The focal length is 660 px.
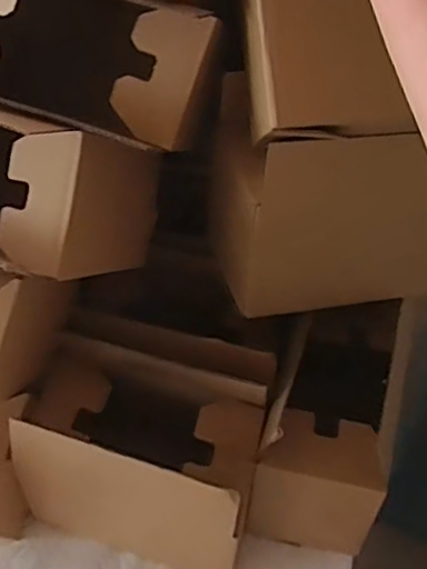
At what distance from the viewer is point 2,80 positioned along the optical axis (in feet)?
2.25

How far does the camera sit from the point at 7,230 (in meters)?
0.57

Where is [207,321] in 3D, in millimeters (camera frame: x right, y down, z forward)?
(-7, 39, 789)

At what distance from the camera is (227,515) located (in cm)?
62.6

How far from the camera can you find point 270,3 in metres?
0.50

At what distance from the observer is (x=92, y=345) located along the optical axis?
736 mm

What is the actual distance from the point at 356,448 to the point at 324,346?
0.405 ft

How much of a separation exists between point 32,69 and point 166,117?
21.0 cm

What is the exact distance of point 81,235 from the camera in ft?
1.88

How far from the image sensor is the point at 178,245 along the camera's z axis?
0.77m

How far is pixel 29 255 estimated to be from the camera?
1.857 ft

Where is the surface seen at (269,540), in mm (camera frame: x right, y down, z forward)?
(64, 279, 793)

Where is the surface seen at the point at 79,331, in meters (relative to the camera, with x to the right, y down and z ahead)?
(-0.144, 0.046, 0.734)

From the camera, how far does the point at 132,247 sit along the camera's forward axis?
2.158ft

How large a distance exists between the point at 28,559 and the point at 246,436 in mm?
282
